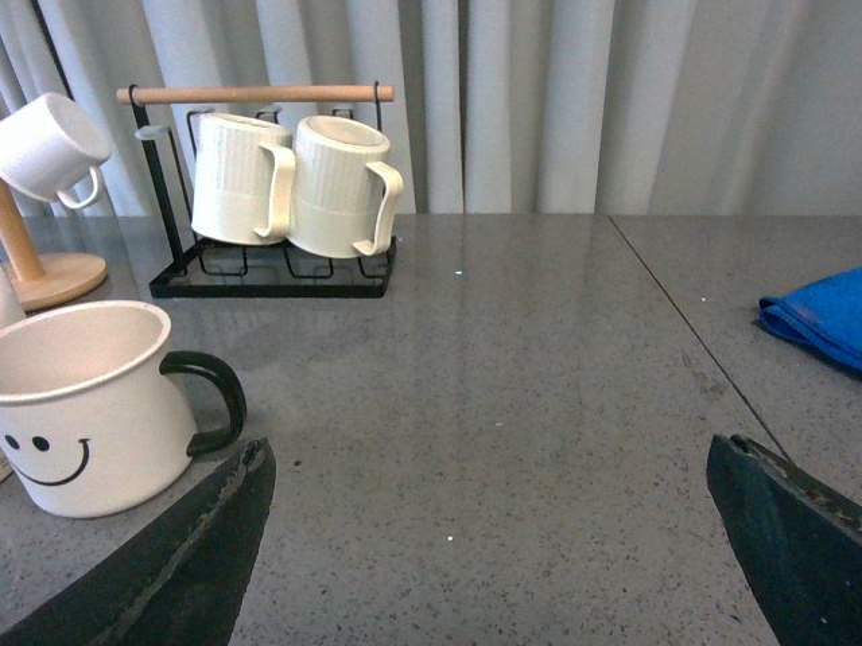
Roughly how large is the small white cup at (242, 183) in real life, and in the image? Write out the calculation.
Physical size ≈ 10.1 cm
Edge pixels: (237, 242), (249, 119)
Size in pixels = √((249 - 237)² + (242 - 119)²) = 124 px
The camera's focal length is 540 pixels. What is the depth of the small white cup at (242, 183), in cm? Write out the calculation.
Depth = focal length · physical size / size in pixels = 540 · 10.1 / 124 = 44.0 cm
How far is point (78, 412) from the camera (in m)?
0.247
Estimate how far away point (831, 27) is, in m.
0.617
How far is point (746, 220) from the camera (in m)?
0.670
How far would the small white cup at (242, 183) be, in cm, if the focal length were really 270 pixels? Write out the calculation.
Depth = focal length · physical size / size in pixels = 270 · 10.1 / 124 = 22.0 cm
